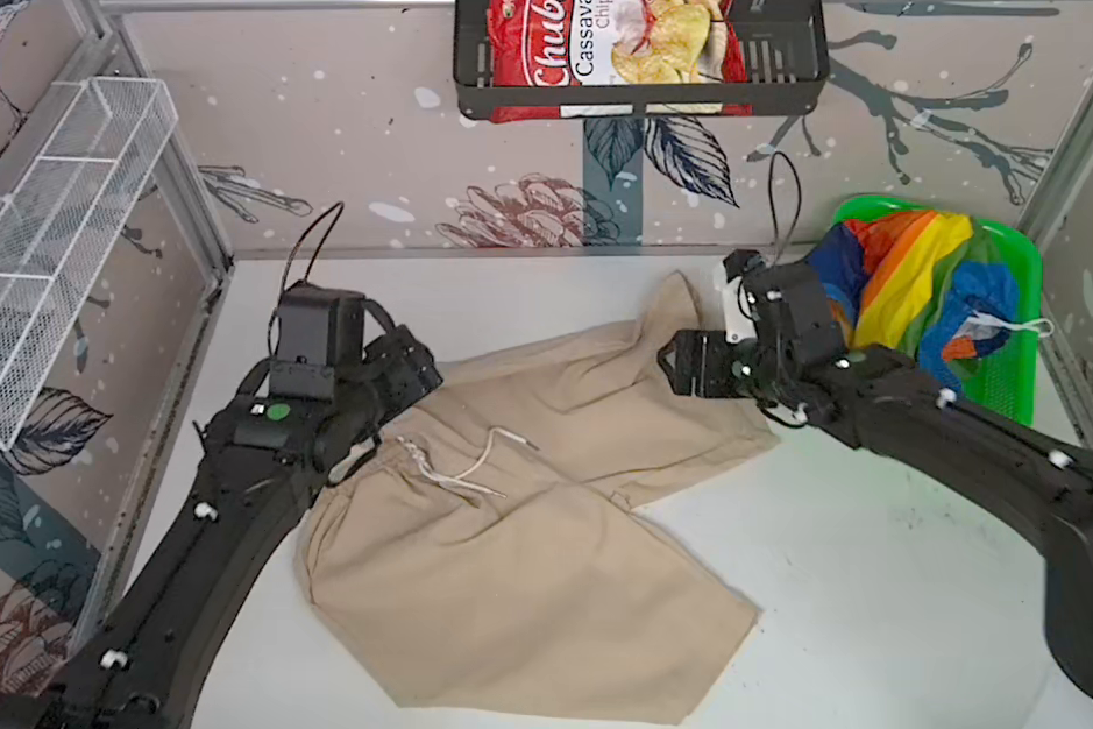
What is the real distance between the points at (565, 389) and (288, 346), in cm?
50.4
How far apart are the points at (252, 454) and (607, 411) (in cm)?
54.9
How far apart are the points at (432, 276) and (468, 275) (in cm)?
5.4
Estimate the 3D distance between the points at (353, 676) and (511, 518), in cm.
22.1
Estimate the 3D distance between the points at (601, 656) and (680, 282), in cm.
47.7
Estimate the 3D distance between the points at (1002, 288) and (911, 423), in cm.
55.3
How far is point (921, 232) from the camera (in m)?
1.01
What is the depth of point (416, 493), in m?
0.96
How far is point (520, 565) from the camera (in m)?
0.92
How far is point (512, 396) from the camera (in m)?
1.07
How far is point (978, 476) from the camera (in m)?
0.56
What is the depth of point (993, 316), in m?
1.03
